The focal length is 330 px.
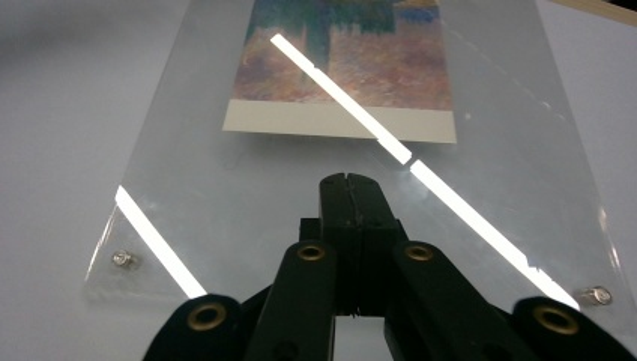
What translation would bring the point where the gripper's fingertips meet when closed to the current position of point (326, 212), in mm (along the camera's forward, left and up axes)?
(-30, 7, -2)

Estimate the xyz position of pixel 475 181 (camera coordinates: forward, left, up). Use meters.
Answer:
(0.197, -0.095, -0.001)

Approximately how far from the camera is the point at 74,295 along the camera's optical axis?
0.510 feet

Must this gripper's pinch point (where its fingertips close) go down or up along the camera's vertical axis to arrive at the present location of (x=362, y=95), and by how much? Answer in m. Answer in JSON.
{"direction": "up", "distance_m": 0.056}

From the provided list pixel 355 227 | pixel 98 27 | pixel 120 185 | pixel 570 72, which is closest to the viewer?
pixel 355 227

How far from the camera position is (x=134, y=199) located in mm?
189

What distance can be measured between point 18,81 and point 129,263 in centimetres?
20.1

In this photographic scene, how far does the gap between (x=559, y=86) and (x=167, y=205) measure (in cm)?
29.0

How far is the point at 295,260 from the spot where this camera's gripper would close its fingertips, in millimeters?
47

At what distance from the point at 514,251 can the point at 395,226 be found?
0.131 meters

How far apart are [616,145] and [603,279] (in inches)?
3.96

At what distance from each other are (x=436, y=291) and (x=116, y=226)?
17.8cm

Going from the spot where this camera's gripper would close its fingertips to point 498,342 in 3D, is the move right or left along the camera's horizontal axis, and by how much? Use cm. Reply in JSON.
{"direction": "right", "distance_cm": 1.7}

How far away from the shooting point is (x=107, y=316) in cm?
15.0

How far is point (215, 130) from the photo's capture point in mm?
222

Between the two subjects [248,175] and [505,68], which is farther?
[505,68]

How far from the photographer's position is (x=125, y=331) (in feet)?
0.480

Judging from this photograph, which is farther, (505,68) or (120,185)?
(505,68)

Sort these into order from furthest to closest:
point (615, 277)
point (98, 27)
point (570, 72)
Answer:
point (98, 27), point (570, 72), point (615, 277)

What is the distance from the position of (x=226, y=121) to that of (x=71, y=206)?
0.329 ft

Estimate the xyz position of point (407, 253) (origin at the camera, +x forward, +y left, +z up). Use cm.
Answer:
(7.1, -2.0, -1.6)

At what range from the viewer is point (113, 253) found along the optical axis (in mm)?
168

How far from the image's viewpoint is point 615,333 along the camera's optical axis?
14.9 centimetres

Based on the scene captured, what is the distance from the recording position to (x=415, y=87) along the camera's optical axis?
194 millimetres

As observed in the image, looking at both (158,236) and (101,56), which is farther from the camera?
(101,56)

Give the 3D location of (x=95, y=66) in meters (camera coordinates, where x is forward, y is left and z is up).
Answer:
(0.264, 0.182, 0.092)

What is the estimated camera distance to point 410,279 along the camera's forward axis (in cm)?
6.2
